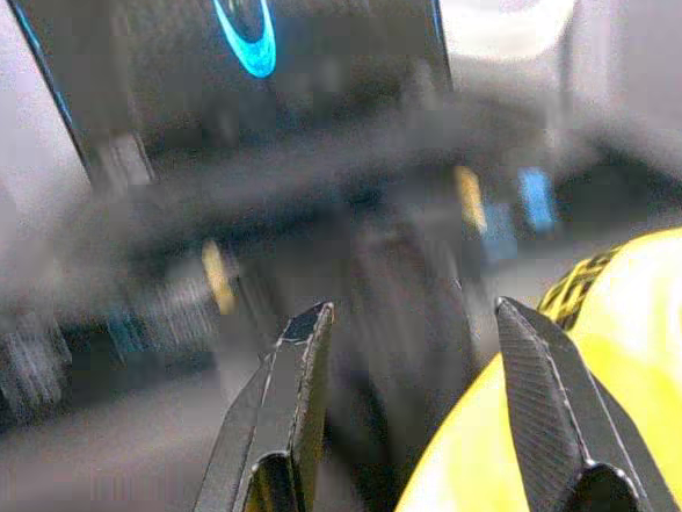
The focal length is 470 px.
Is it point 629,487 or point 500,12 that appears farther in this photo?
point 500,12

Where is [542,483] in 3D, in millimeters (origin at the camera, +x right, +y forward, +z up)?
(33, 76, -38)

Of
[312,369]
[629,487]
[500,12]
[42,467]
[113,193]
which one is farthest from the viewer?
[500,12]

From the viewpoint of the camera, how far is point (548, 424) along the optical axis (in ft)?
0.246

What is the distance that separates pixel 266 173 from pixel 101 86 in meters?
0.194

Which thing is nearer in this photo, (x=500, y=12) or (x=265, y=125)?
(x=265, y=125)

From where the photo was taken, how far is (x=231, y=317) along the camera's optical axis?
231 millimetres

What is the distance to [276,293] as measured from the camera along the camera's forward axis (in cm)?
22.9

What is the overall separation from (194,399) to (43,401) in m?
0.075

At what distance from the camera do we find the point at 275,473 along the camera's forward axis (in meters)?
0.069

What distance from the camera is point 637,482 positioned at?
0.202 ft

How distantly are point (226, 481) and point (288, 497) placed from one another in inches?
0.46

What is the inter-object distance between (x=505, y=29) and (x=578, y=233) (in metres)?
0.637

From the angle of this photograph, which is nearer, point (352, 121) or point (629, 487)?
point (629, 487)

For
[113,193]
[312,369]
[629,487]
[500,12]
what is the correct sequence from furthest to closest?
[500,12]
[113,193]
[312,369]
[629,487]

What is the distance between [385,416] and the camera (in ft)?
0.677

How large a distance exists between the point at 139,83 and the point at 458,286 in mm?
451

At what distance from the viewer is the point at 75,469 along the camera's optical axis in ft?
0.673

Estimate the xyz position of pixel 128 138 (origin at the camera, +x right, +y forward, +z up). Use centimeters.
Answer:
(-23.7, 52.6, 13.0)

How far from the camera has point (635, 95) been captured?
0.784m

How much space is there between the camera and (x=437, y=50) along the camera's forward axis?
56.6 cm

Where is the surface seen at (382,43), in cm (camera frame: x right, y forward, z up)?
(4.9, 55.9, 25.4)

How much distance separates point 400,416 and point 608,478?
149mm
